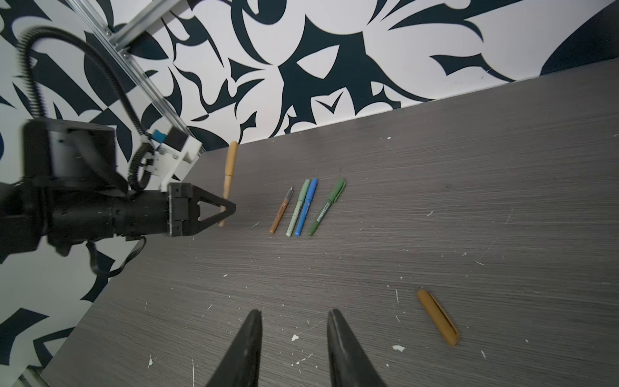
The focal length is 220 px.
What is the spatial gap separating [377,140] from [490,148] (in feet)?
0.666

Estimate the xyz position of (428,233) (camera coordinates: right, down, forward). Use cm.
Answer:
(20.2, 5.4, 32.8)

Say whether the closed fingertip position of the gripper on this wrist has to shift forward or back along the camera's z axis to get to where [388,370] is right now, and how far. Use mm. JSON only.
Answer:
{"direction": "forward", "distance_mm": 156}

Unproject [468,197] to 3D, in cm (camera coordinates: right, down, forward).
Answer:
(27.1, 0.3, 33.8)

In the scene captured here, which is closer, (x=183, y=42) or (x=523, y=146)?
(x=523, y=146)

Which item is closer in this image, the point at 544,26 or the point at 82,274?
the point at 544,26

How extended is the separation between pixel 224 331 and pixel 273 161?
0.414 m

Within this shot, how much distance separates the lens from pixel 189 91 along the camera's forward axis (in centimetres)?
74.5

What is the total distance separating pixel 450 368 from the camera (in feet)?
0.758

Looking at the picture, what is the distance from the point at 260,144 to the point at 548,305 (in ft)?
2.278

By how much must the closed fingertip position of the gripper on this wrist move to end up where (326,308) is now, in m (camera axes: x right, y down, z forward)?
(0.047, 0.106, 0.226)

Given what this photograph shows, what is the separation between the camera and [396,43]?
492mm

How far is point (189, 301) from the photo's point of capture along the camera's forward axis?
43.8 cm

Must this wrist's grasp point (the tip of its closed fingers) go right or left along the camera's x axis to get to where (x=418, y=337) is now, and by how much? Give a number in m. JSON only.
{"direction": "right", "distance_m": 0.148}

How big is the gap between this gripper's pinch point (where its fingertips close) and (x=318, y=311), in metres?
0.256

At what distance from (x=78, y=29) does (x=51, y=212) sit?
2.325 ft

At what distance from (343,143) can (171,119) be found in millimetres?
679

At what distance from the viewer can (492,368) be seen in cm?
21.9

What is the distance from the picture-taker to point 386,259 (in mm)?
328

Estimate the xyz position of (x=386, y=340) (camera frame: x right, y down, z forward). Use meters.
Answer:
(0.113, 0.168, 0.268)

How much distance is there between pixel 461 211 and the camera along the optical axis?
1.077ft

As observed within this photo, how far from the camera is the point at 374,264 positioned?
0.332m

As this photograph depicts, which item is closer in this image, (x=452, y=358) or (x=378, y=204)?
(x=452, y=358)

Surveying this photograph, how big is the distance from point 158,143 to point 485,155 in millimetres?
523

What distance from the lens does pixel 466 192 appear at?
0.345m

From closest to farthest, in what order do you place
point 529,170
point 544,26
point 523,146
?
point 529,170, point 523,146, point 544,26

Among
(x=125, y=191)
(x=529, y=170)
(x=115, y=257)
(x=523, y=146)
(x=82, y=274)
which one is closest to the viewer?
(x=125, y=191)
